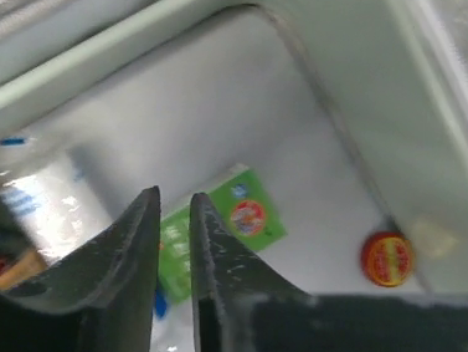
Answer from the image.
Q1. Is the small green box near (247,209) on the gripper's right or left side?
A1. right

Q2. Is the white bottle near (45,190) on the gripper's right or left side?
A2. left

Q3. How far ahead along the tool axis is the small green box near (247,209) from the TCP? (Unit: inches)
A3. 1.1 inches

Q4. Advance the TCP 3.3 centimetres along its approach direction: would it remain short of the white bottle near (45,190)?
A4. nope

